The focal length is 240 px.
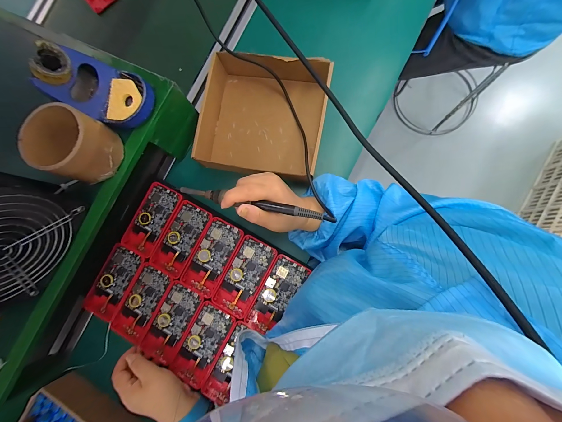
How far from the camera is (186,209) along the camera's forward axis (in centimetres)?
40.9

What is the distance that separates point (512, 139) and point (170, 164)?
139.1 centimetres

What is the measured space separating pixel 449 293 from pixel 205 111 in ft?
1.325

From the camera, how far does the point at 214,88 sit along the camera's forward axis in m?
0.419

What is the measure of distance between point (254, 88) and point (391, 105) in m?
0.923

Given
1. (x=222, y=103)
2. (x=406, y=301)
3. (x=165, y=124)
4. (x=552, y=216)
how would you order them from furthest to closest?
(x=552, y=216), (x=222, y=103), (x=165, y=124), (x=406, y=301)

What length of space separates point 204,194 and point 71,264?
8.14 inches

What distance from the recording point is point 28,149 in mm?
276

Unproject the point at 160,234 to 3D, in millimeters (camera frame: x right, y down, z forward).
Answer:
(-205, 41, 409)

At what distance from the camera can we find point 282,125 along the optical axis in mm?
426

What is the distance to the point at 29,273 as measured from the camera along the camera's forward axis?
0.291 m

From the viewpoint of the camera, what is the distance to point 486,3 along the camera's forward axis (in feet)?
1.822

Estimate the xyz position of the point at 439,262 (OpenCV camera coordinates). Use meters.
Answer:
(0.134, 0.043, 0.202)

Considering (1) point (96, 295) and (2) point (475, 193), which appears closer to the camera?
(1) point (96, 295)

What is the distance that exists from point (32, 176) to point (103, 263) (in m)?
0.165

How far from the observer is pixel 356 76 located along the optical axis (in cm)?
47.1

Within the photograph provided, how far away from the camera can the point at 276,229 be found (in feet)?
1.039

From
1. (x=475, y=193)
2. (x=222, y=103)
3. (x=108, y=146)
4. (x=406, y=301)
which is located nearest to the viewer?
(x=406, y=301)

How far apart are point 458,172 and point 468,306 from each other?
116.9cm

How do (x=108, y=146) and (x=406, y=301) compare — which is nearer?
(x=406, y=301)

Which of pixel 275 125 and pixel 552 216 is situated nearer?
pixel 275 125

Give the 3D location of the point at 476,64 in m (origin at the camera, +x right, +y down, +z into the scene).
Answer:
(0.529, -0.395, 0.649)

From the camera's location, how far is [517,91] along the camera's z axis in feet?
3.894
